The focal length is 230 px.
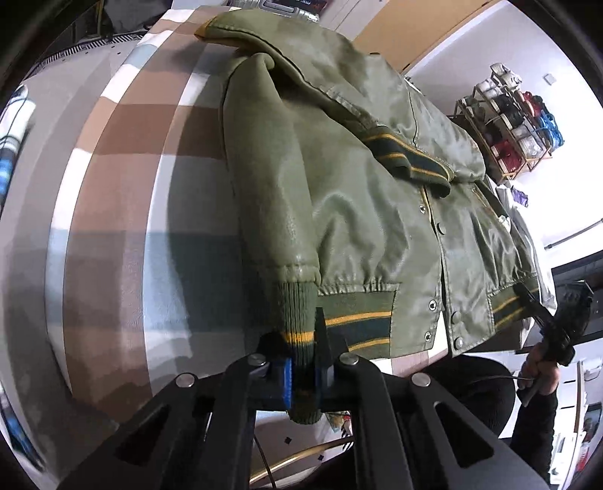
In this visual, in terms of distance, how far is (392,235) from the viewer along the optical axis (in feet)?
0.50

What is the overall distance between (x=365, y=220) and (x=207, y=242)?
101mm

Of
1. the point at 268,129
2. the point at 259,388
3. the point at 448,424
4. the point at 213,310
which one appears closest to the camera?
the point at 448,424

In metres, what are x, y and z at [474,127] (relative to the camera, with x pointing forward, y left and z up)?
(1.009, -1.109, 0.819)

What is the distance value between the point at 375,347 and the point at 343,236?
0.08 metres

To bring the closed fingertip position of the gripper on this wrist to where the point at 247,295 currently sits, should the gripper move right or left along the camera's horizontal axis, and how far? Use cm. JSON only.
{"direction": "left", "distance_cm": 3.3}

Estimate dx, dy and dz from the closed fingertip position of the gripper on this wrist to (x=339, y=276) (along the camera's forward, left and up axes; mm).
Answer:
(7, -22, 21)

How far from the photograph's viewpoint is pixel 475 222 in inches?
9.17

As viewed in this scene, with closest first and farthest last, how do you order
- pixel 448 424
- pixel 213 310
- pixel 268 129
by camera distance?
pixel 448 424 → pixel 268 129 → pixel 213 310

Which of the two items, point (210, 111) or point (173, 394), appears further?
point (210, 111)

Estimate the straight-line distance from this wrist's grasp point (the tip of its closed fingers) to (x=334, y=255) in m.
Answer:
0.04

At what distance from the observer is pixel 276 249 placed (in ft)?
0.28

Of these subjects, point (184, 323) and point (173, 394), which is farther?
point (184, 323)

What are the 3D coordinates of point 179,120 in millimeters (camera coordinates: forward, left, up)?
(138, 97, 104)

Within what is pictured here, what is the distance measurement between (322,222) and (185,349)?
11.1 centimetres

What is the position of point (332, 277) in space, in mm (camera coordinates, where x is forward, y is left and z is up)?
(136, -18, -14)

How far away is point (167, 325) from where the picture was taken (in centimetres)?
11.1

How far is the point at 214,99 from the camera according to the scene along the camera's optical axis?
0.15 m

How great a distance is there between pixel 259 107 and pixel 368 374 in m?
0.12

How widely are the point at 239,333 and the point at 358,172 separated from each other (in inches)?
5.17

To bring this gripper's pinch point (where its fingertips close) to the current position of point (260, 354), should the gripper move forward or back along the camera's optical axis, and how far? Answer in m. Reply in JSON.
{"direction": "back", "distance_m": 0.053}

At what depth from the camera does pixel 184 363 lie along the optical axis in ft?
0.36

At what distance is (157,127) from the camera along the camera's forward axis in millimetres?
128

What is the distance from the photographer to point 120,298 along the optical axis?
0.10 m

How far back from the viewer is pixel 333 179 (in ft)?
0.45

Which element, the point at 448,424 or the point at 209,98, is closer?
the point at 448,424

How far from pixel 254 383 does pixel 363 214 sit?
0.12 meters
